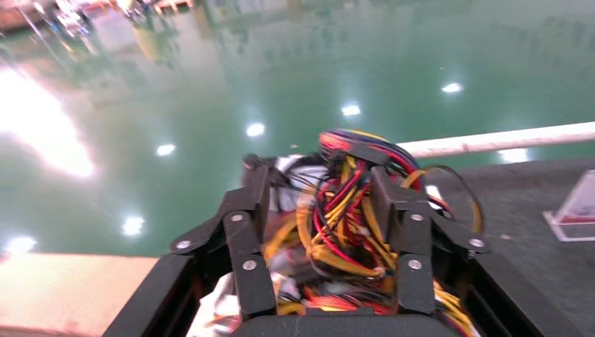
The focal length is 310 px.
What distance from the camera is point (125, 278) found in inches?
16.95

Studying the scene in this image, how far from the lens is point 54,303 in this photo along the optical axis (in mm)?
410

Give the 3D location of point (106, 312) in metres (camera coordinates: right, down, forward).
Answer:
(-0.249, 0.181, 0.390)

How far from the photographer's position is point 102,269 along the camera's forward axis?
44.7 centimetres

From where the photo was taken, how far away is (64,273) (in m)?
0.450

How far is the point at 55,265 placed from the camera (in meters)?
0.466

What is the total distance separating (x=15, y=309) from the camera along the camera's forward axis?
410 millimetres

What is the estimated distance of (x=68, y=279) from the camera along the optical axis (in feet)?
1.441

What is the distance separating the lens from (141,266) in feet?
1.458

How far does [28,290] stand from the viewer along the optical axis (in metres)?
0.435

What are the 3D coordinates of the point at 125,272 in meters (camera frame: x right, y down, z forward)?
(-0.251, 0.145, 0.440)

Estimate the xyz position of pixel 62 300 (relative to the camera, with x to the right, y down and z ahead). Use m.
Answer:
(-0.324, 0.176, 0.413)
